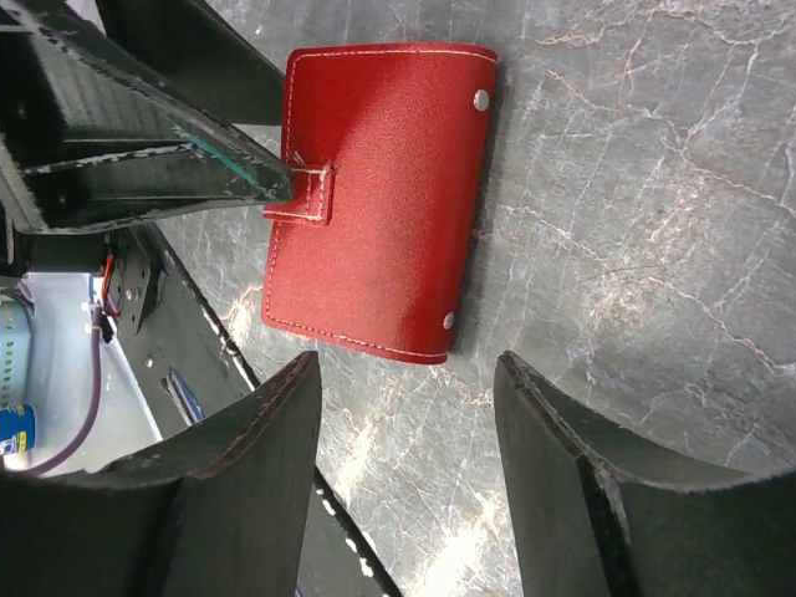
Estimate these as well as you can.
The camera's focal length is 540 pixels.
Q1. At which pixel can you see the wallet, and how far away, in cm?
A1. column 381, row 199, 18 centimetres

